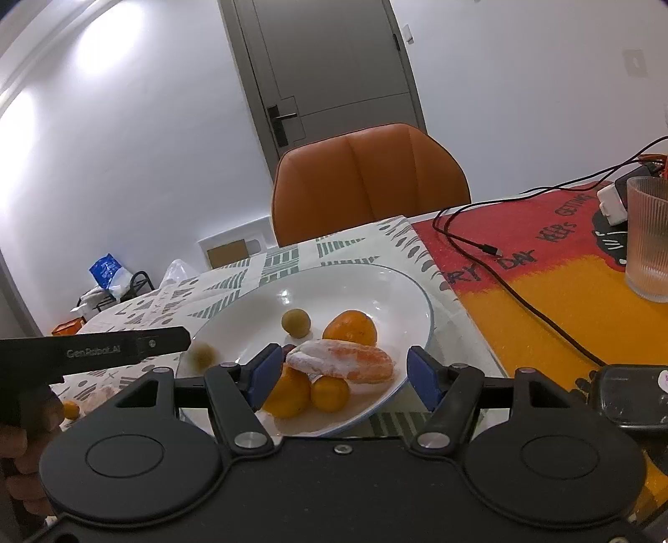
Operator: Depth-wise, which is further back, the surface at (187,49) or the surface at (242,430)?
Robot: the surface at (187,49)
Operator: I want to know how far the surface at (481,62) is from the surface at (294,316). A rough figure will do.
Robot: 104 cm
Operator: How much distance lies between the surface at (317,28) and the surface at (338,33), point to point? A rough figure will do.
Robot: 12 cm
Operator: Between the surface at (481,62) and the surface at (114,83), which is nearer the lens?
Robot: the surface at (481,62)
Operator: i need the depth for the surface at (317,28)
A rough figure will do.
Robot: 126 cm
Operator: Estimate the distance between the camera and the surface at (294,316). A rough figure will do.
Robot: 27 cm
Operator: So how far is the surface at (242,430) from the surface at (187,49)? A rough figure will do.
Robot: 191 cm
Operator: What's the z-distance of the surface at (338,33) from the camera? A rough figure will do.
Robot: 128 cm
